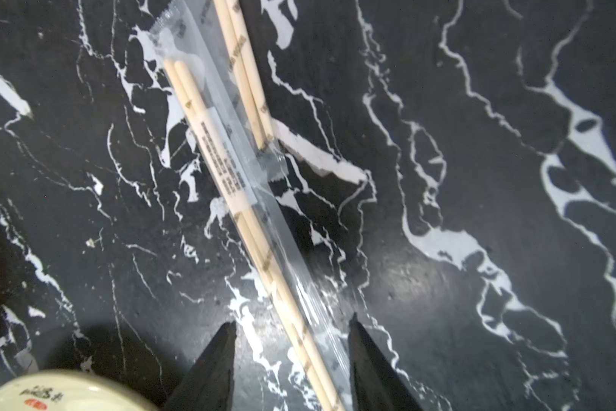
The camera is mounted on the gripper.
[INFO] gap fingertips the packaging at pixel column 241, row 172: 7 cm
